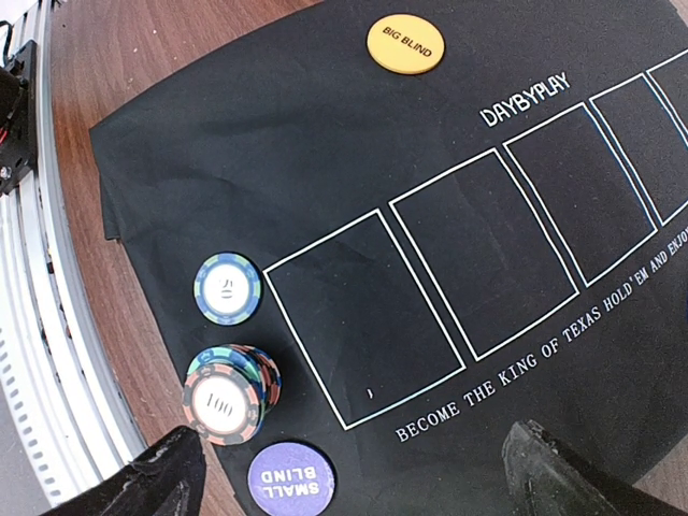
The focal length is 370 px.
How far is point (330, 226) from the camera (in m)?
0.193
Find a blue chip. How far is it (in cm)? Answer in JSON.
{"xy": [228, 287], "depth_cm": 19.1}
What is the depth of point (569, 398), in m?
0.165
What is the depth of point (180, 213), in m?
0.200
